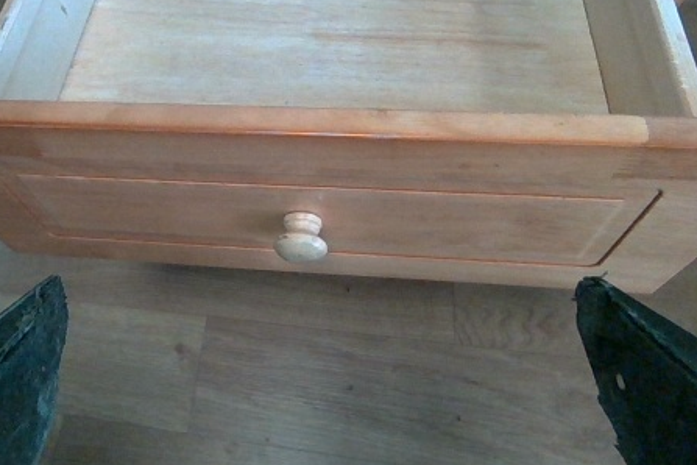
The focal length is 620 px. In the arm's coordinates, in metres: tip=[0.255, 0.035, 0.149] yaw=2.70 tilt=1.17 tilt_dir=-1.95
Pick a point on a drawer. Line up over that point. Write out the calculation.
Drawer: at (290, 127)
Spot straight below the gripper: below the picture
Offset right in the picture ~ -0.010 m
Offset up in the picture ~ 0.107 m
Picture right, in the arm's axes = (cos(yaw), sin(yaw)) = (cos(2.70), sin(2.70)) = (-0.904, 0.427)
Picture up, in the arm's axes = (-sin(yaw), cos(yaw)) = (-0.427, -0.904)
Move = offset right * picture right + offset up * picture up = -0.010 * (-0.904, 0.427) + 0.107 * (-0.427, -0.904) = (-0.037, -0.101) m
Target = tip + move = (0.255, 0.035) + (-0.037, -0.101) = (0.218, -0.066) m
Length of the move = sqrt((-0.037)**2 + (-0.101)**2) = 0.108 m
Lined up already (within 0.02 m)? 0.108 >= 0.02, so no
